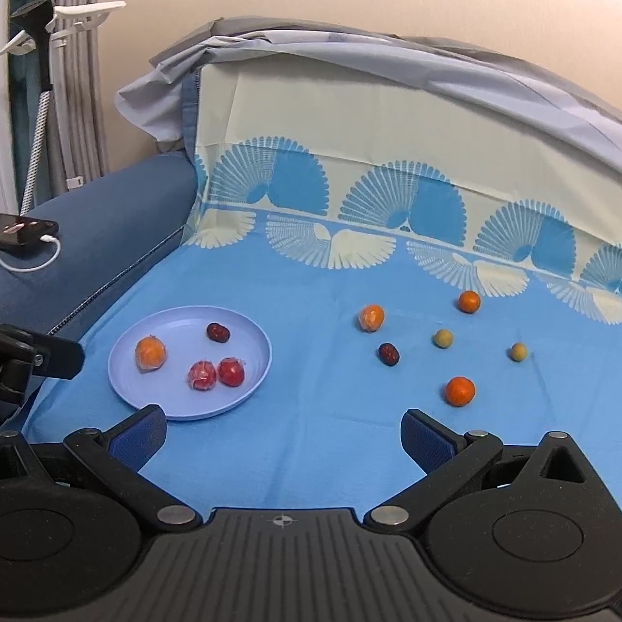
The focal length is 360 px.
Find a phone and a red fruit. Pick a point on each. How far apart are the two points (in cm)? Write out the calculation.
Phone: pixel (10, 232), depth ≈ 37.5 cm
Red fruit: pixel (202, 377), depth ≈ 39.4 cm
Gap across the image ≈ 33.3 cm
Depth gap = 39.4 - 37.5 = 1.9 cm
Total distance = √(gap across the image² + depth gap²) = √(33.3² + 1.9²) = 33.4 cm
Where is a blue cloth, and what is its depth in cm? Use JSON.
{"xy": [315, 438], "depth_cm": 36.3}
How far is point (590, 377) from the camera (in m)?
0.414
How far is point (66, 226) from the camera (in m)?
0.448
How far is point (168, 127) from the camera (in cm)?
77.6
